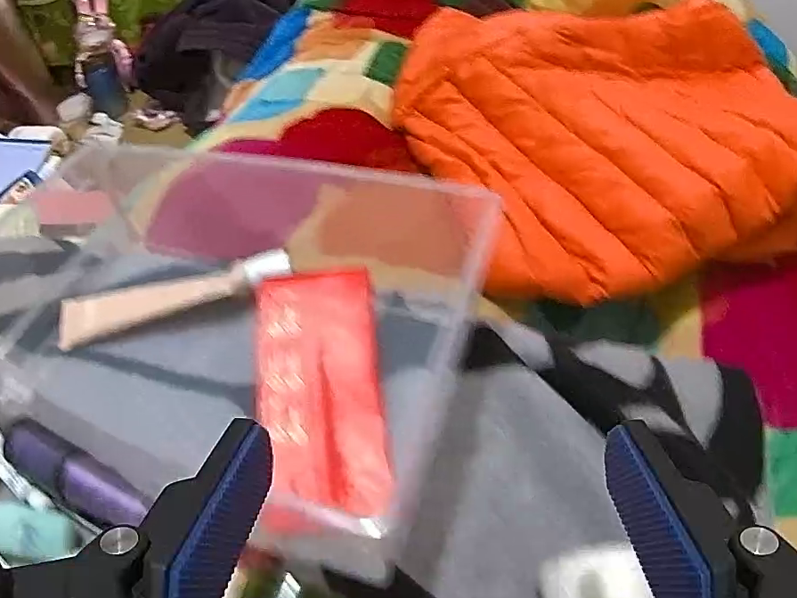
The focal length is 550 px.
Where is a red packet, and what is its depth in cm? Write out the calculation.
Location: (319, 380)
Edge pixels: (257, 405), (379, 391)
Apparent size = sqrt((379 - 257)**2 + (405 - 391)**2) = 123 px
True size ~ 5.4 cm
Depth = focal length * true size / apparent size = 550 * 5.4 / 123 = 24.1 cm
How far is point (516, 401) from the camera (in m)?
0.241
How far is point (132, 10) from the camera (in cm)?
136.1
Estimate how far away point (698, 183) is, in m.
0.399
